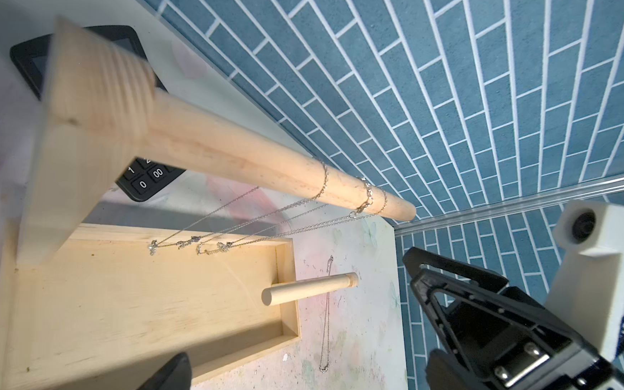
Question: How far away does the spot at <313, 13> sit from the point where this was shot? Roughly is fine. Don't use digits.
Answer: Thirty-five centimetres

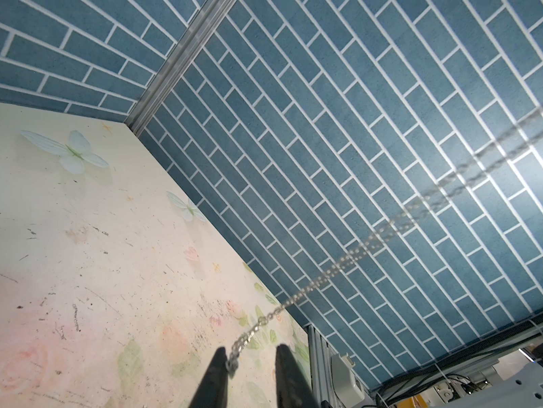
Question: How far away does the spot at <90, 384> sit from the point where this was shot? Roughly is fine. Don't use digits.
Answer: Nineteen centimetres

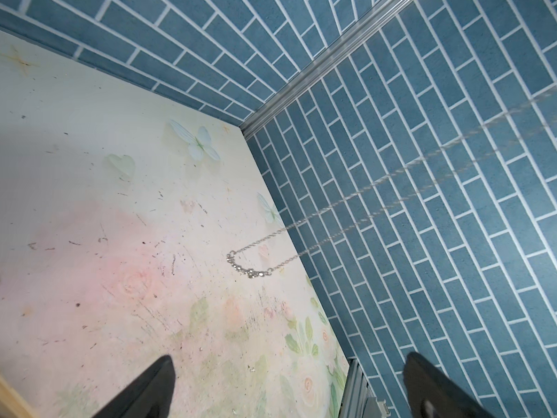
Question: How far away does the spot at <175, 163> sit from the point where this was shot? Roughly is fine. Don't use digits.
Answer: Forty-one centimetres

